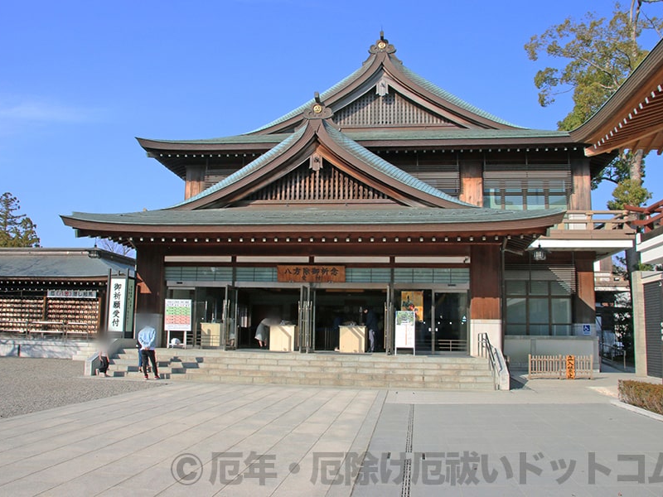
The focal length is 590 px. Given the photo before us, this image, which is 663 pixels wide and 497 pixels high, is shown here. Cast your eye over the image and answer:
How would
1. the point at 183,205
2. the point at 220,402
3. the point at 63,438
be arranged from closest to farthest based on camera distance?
the point at 63,438 → the point at 220,402 → the point at 183,205

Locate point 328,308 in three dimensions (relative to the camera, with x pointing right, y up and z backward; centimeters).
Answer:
(-12, -240, -2339)

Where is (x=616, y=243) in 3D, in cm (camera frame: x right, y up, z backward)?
(1095, 21, -2277)

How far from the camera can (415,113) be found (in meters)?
26.9

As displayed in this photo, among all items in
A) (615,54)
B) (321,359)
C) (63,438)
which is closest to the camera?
(63,438)

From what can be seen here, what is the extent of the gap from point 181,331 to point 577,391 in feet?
41.7

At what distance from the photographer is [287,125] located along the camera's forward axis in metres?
27.1

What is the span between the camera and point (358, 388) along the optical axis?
1613 cm

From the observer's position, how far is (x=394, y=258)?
1921cm

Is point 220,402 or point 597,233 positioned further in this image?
point 597,233

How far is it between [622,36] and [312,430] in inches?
1244

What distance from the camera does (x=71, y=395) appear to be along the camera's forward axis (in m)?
12.8

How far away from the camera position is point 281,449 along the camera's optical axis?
8215mm

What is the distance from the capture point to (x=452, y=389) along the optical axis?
52.7 ft

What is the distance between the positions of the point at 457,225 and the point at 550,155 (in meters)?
9.82

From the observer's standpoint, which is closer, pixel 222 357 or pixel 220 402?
pixel 220 402

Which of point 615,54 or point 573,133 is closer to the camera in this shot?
point 573,133

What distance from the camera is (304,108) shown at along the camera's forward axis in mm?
27684

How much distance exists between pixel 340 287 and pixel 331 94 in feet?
36.7

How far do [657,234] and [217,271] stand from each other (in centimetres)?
1321

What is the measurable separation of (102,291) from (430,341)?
611 inches

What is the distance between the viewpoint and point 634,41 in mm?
31475

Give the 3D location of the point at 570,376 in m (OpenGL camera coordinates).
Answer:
(7.60, -4.07, -18.78)
